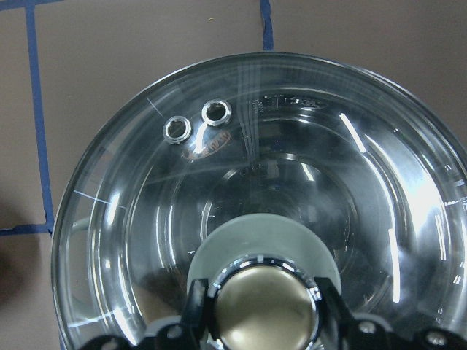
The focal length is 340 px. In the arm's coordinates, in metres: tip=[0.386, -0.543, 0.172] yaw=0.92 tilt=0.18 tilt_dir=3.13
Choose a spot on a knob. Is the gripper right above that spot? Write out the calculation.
Knob: at (263, 307)
Going straight down, the gripper lands at: (259, 297)
Gap right in the picture ≈ 0.003 m
Gap up in the picture ≈ 0.003 m
Picture right, in the arm's axes = (cos(yaw), sin(yaw)) = (cos(0.92), sin(0.92)) = (0.606, 0.796)
Picture up, in the arm's axes = (-sin(yaw), cos(yaw)) = (-0.796, 0.606)
Move = gap right * picture right + gap up * picture up = 0.003 * (0.606, 0.796) + 0.003 * (-0.796, 0.606) = (-0.001, 0.004) m
New position = tip + move = (0.386, -0.543) + (-0.001, 0.004) = (0.385, -0.539) m
Length of the move = sqrt((-0.001)^2 + 0.004^2) = 0.004 m
Lined up (within 0.02 m)? 0.004 < 0.02, so yes
